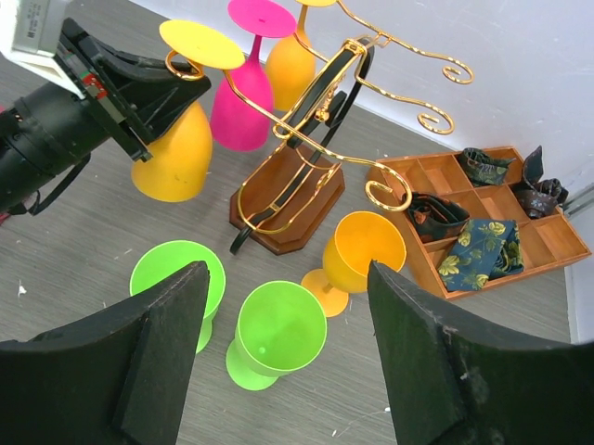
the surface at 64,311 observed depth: 0.441 metres
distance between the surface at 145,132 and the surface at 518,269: 0.584 metres
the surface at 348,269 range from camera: 0.385 metres
